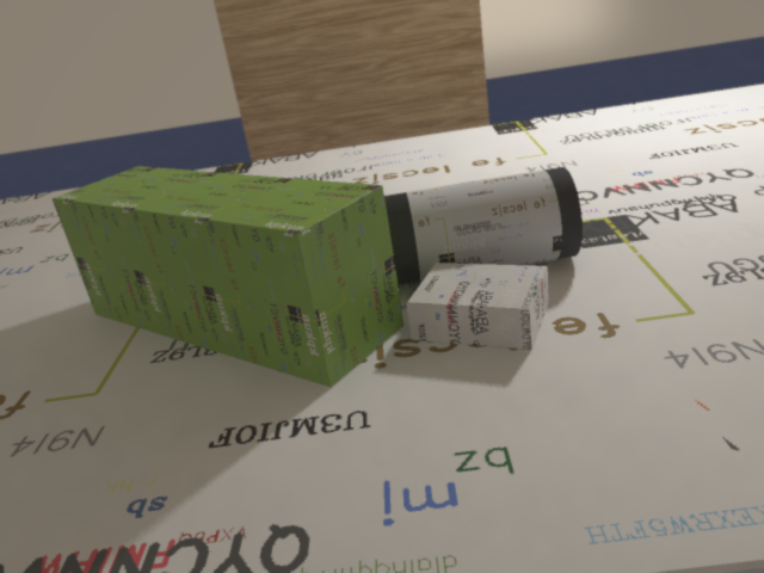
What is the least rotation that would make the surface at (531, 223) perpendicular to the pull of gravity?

75°

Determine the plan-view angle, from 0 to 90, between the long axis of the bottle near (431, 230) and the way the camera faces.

90°

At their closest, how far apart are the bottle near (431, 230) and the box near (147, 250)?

0.6 centimetres

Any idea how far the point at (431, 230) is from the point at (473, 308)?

8.5 centimetres

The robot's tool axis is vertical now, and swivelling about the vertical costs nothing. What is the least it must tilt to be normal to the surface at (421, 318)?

90°

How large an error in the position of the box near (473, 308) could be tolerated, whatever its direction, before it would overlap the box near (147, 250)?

1.2 centimetres

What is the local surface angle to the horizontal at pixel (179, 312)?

90°

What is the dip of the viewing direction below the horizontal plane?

26°

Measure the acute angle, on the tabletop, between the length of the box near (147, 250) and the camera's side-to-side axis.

36°

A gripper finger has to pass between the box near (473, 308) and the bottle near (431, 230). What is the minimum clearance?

0.6 centimetres

